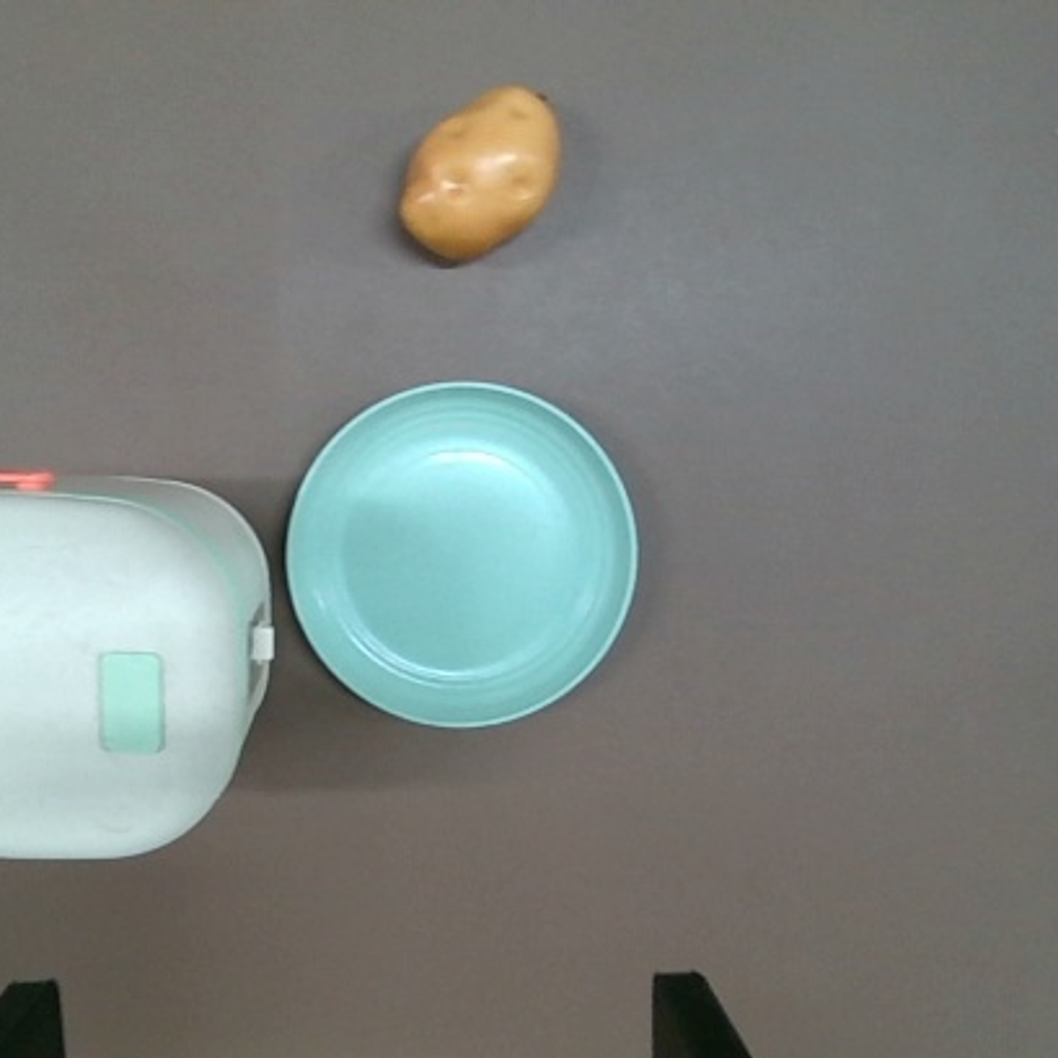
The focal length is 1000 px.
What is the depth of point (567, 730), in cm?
61.2
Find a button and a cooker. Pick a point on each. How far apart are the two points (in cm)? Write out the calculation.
Button: at (130, 702), depth ≈ 41.5 cm
Cooker: at (34, 663), depth ≈ 41.0 cm
Offset across the image ≈ 4.1 cm
Depth offset = 41.5 − 41.0 = 0.5 cm
Total distance = √(offset across the image² + depth offset²) = √(4.1² + 0.5²) = 4.1 cm
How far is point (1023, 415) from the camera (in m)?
0.573
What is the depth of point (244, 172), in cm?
54.3
